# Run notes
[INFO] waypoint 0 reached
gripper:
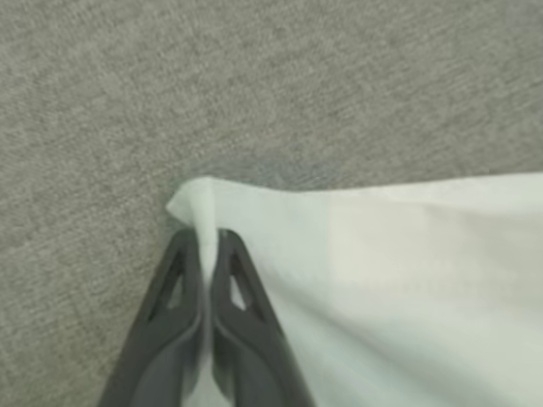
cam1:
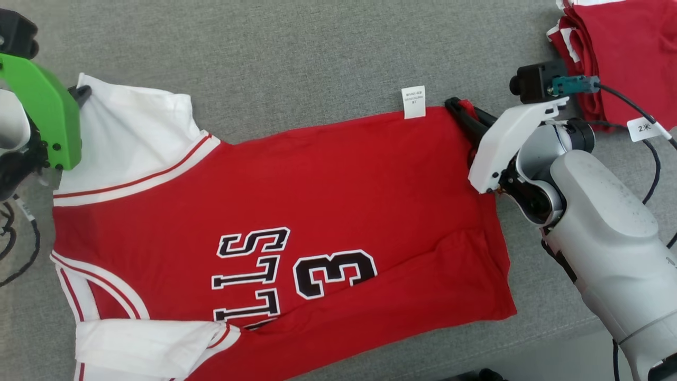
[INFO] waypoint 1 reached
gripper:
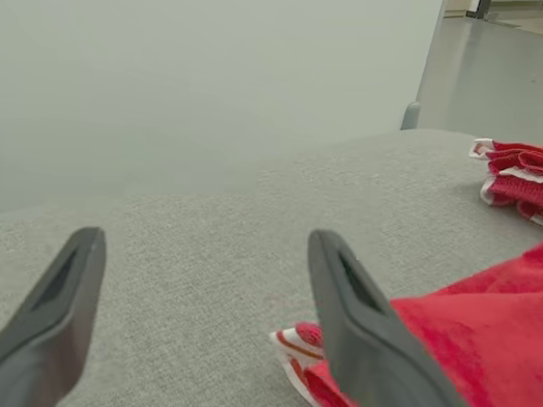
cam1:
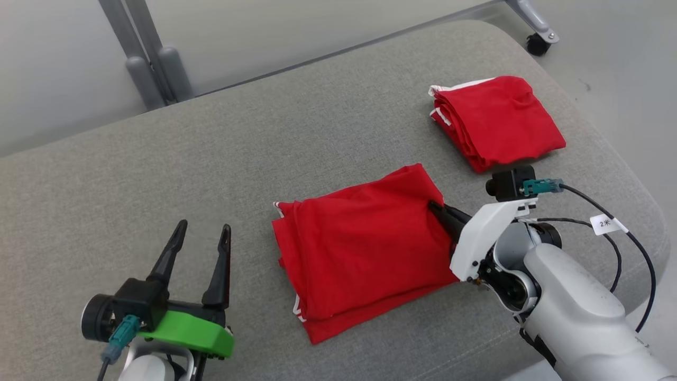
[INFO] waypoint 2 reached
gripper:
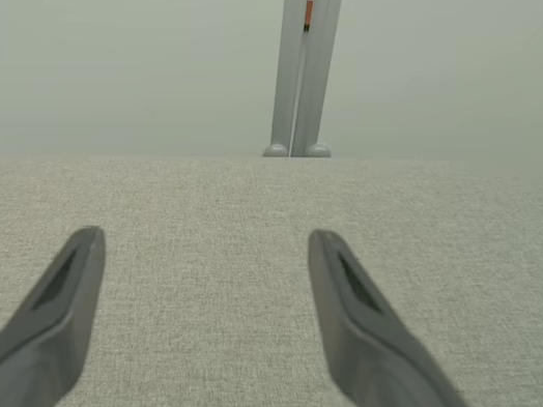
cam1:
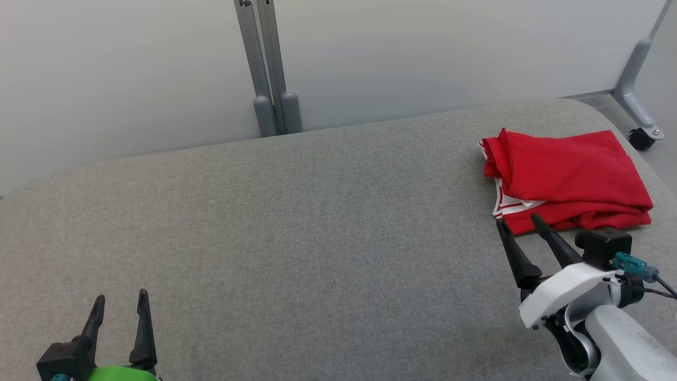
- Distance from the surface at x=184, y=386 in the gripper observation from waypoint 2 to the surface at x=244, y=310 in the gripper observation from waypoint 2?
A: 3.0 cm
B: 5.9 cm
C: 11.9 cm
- B: 5.9 cm
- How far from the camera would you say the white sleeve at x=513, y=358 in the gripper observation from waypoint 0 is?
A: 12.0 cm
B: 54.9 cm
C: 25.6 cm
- A: 12.0 cm
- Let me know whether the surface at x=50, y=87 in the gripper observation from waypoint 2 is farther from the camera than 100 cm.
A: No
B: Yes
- A: No
